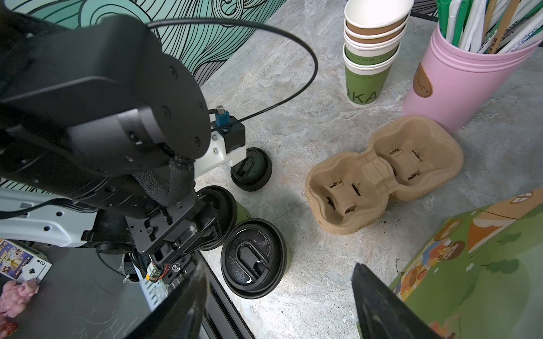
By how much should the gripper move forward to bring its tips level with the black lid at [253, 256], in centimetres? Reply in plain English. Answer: Measured along the approach axis, the fingertips are short of the black lid at [253, 256] by 10.0cm.
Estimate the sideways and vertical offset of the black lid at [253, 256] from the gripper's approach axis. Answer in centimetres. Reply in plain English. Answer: The alignment correction needed for the black lid at [253, 256] in the gripper's own frame is 2.9cm left and 10.8cm down.
